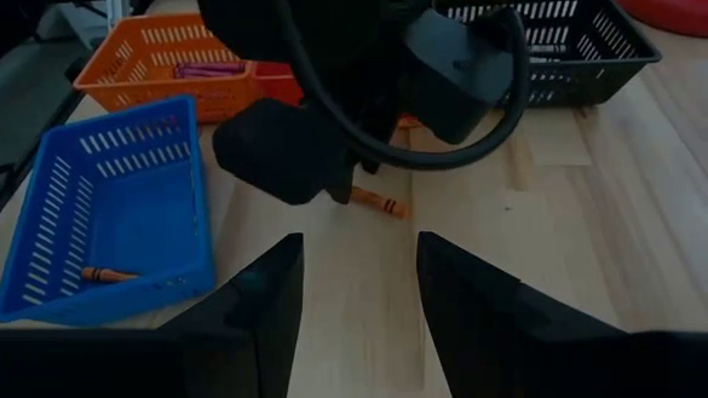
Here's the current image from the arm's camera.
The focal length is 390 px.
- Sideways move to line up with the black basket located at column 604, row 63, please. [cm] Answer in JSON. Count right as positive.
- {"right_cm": 19.4}
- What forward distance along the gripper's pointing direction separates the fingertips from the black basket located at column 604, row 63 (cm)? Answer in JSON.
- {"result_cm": 20.2}
